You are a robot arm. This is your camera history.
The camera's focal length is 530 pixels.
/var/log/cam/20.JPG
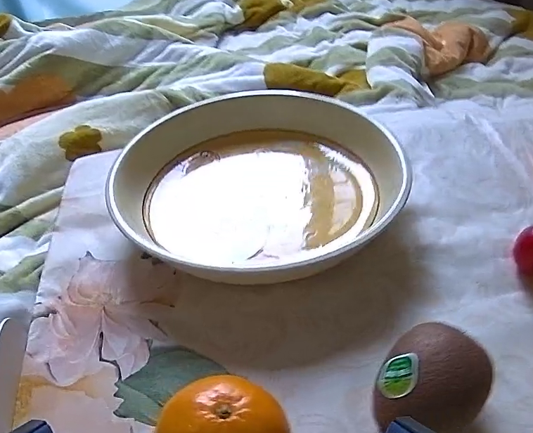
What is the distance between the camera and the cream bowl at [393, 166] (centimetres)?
The distance between the lens and the cream bowl at [393, 166] is 33.9 cm.
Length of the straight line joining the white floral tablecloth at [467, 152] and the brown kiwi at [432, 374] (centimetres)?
distance from the white floral tablecloth at [467, 152] to the brown kiwi at [432, 374] is roughly 23.9 cm
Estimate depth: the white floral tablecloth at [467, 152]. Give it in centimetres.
The image puts the white floral tablecloth at [467, 152] at a depth of 39.4 cm.
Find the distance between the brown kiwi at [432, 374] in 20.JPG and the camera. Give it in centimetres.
The camera sees the brown kiwi at [432, 374] in 20.JPG at a depth of 20.7 cm.
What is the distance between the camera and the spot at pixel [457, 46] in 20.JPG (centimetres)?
The distance from the camera to the spot at pixel [457, 46] in 20.JPG is 94.3 cm.
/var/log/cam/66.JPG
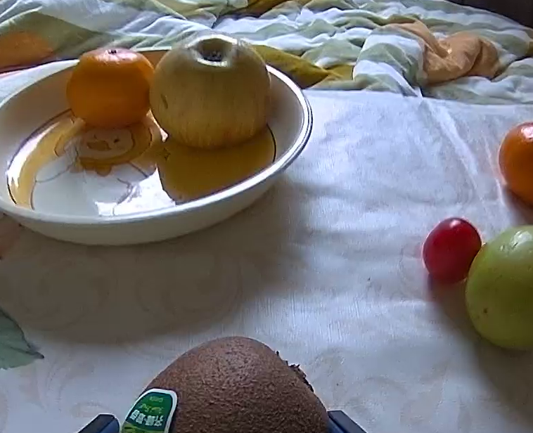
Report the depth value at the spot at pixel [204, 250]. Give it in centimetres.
The spot at pixel [204, 250] is at a depth of 24.8 cm.
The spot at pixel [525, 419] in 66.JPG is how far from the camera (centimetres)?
In camera coordinates, the spot at pixel [525, 419] in 66.JPG has a depth of 18.3 cm.
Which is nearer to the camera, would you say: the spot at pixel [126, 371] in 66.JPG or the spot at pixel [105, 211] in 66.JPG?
In the comparison between the spot at pixel [126, 371] in 66.JPG and the spot at pixel [105, 211] in 66.JPG, the closer to the camera is the spot at pixel [126, 371] in 66.JPG.
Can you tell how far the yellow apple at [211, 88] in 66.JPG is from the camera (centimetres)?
From where the picture was taken, the yellow apple at [211, 88] in 66.JPG is about 27.4 cm away.
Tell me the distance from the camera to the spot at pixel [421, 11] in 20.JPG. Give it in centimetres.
The camera depth at the spot at pixel [421, 11] in 20.JPG is 114.3 cm.
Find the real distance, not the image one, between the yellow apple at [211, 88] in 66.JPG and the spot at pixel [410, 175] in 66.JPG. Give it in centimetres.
The vector from the yellow apple at [211, 88] in 66.JPG to the spot at pixel [410, 175] in 66.JPG has a length of 12.6 cm.
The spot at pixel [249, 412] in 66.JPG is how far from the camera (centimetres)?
The spot at pixel [249, 412] in 66.JPG sits 11.4 cm from the camera.
